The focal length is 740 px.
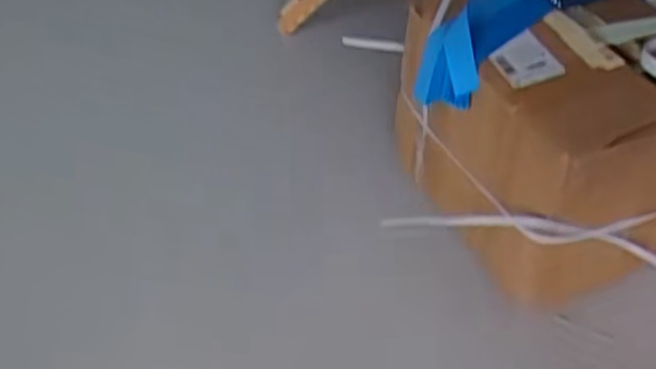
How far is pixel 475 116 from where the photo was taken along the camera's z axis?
1.032 m

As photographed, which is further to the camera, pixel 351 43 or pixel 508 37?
pixel 351 43

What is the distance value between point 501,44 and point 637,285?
0.460 meters

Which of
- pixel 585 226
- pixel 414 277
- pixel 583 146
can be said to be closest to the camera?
pixel 583 146

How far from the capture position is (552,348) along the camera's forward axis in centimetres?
115.8

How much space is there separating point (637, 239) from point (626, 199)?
102mm

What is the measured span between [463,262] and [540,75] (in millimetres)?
289

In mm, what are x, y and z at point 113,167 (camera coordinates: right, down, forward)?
(-470, -37, 1621)

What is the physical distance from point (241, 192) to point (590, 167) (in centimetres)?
82.7

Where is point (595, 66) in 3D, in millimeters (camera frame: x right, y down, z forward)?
(372, -165, 1034)

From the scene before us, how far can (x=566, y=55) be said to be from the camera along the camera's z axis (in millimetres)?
1050

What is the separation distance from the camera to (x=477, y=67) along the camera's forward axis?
1.046m

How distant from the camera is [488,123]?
1.004m

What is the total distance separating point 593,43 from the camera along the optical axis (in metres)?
1.062

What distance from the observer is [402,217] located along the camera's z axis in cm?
104.5

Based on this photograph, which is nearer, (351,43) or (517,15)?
(517,15)

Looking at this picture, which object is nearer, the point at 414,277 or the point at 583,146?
the point at 583,146

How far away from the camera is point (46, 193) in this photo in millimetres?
1720

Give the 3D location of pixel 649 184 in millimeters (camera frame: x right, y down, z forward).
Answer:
(432, 0, 999)

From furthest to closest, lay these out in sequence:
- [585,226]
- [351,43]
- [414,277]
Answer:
1. [351,43]
2. [414,277]
3. [585,226]

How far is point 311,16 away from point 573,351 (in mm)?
940

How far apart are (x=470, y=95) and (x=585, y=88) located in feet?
0.500

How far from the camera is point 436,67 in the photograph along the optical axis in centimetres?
108.1
